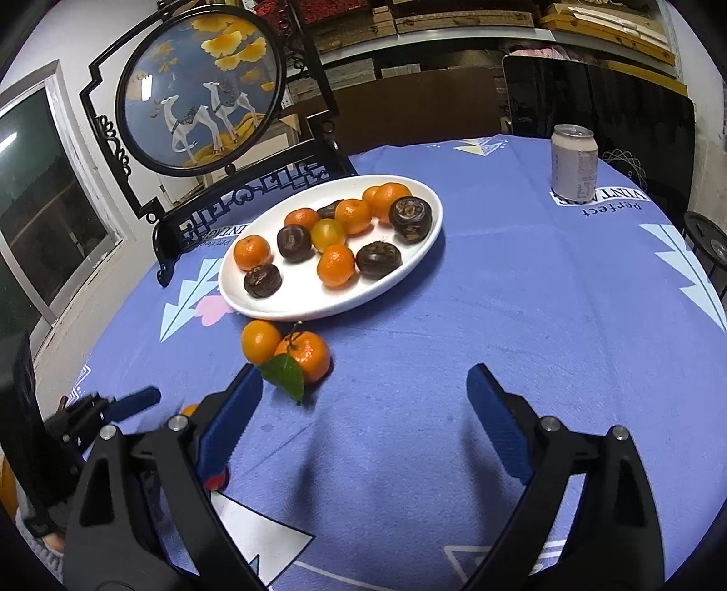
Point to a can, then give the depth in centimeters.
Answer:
[574,162], 22.8 centimeters

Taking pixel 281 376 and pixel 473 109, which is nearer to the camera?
pixel 281 376

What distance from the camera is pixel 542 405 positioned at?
0.136 metres

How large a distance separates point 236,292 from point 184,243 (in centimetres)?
28.6

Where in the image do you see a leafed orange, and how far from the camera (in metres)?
(306,356), 0.182 metres

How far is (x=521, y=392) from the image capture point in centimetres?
14.7

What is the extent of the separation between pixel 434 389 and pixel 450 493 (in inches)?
2.73

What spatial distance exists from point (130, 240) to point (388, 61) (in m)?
1.392

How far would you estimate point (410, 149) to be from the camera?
0.500 metres

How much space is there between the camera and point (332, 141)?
40.5cm

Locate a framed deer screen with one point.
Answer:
(200, 87)

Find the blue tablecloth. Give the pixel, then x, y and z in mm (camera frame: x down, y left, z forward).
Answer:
[500, 328], at (29, -100, 186)

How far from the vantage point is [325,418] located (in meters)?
0.174

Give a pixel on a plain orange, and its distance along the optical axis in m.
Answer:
(260, 340), 0.201 m

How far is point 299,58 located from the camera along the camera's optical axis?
32.0 cm

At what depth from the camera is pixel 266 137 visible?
1.067m

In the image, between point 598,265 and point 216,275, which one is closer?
point 598,265

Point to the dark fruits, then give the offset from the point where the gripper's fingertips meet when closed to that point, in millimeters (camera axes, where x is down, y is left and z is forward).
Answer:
(378, 259), offset (-61, -12, 104)

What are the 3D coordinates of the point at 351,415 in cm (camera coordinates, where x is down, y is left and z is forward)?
(8.4, 0.8, 17.2)

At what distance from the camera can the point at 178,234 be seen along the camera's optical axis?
43.0 centimetres

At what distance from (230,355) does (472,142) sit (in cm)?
53.3

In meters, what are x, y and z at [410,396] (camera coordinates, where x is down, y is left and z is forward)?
(0.070, -0.031, 0.171)

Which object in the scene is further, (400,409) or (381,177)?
(381,177)
